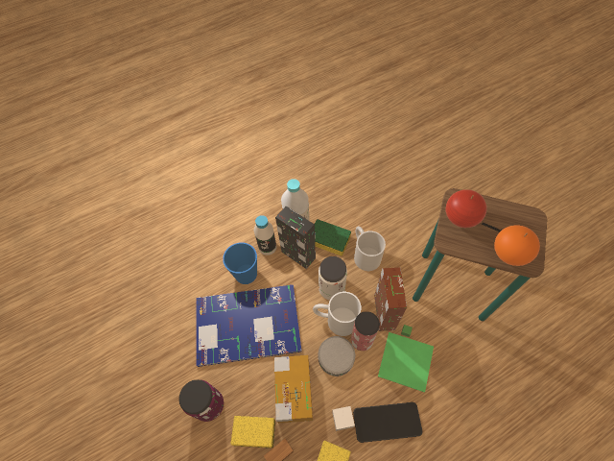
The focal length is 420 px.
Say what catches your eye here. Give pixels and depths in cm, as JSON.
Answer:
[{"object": "can", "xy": [336, 355], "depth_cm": 95.3}, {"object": "mug", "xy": [370, 247], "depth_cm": 112.1}, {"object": "book", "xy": [247, 326], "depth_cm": 101.7}, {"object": "box", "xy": [389, 299], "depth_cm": 88.2}]

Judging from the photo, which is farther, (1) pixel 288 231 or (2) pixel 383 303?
(1) pixel 288 231

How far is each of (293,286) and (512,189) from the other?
2.280ft

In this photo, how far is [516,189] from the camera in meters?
1.208

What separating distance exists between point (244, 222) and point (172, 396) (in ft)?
1.564

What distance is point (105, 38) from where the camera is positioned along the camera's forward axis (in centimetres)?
161.0

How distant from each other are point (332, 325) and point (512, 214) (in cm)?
45.4

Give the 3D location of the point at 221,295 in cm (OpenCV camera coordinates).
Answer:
(-21.7, 16.3, 105.8)

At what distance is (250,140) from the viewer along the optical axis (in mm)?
1330

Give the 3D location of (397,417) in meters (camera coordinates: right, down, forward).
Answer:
(0.197, 0.405, 0.910)

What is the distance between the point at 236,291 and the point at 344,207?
382 millimetres

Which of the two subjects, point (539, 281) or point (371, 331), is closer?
point (371, 331)

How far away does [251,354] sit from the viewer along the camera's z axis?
98.2 centimetres

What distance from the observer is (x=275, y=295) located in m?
1.054

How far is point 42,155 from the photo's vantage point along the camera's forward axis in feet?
4.348

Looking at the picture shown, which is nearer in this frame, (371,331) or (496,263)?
(496,263)

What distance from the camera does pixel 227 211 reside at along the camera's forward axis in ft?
3.932

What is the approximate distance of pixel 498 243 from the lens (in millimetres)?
758
